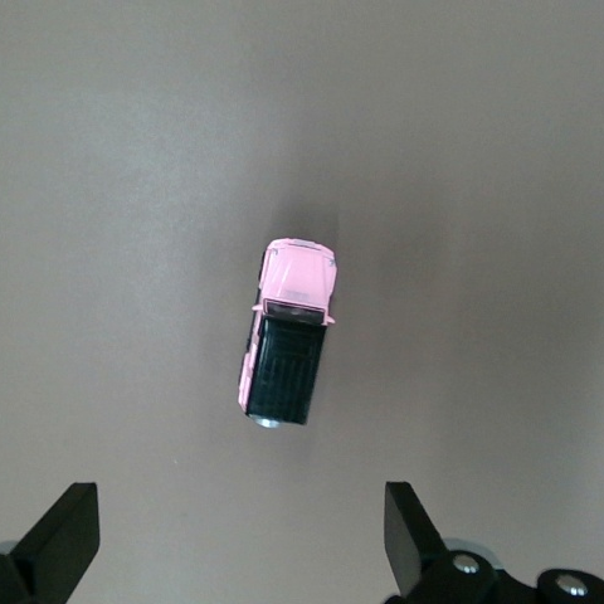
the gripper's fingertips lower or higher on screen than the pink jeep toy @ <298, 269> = lower
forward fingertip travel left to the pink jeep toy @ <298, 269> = 17.2 centimetres
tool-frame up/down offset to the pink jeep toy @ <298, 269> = 7.3 centimetres up
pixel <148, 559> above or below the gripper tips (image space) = below
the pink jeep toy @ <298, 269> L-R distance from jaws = 2.7 centimetres to the right
